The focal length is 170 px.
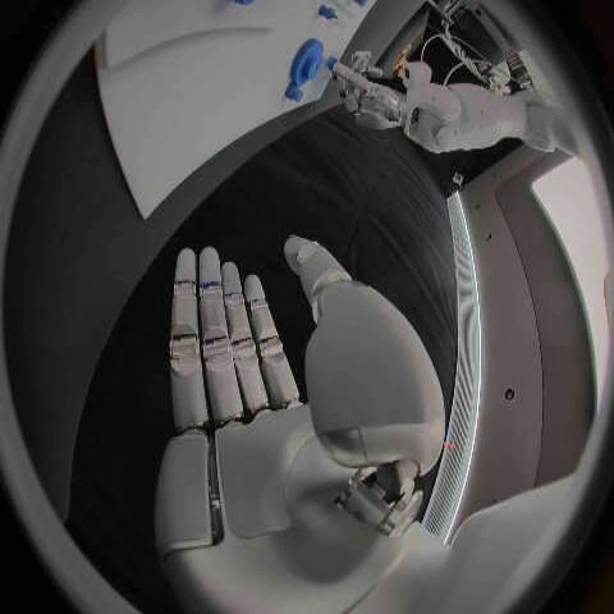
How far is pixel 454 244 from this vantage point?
1.60 m

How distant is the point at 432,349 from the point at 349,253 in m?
0.82

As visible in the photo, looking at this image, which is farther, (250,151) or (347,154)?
(347,154)

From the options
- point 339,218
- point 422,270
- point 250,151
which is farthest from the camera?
point 422,270

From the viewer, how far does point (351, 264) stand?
2.526 ft

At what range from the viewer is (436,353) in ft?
3.21

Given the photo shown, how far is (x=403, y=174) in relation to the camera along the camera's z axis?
1284 mm

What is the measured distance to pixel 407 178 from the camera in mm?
1304

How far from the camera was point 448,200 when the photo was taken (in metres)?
1.86

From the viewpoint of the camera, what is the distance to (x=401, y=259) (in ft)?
3.15

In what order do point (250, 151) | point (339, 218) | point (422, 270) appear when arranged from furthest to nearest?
point (422, 270) → point (339, 218) → point (250, 151)

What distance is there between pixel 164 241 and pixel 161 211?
37mm

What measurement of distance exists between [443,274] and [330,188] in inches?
48.34

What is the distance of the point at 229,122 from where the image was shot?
13.5 cm

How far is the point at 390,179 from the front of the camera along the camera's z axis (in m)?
1.13

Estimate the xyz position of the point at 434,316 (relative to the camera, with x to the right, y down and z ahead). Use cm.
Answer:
(95.5, 6.0, 103.1)

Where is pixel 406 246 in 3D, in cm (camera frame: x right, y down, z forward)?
(70.3, -32.6, 101.7)

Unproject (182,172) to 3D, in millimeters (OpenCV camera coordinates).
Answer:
(-117, -105, 124)

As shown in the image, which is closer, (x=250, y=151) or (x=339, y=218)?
(x=250, y=151)

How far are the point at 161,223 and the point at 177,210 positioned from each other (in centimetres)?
2.3

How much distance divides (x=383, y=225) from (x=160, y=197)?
108.2cm

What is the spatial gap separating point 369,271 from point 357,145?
2.837 feet

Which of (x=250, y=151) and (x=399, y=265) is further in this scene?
(x=399, y=265)
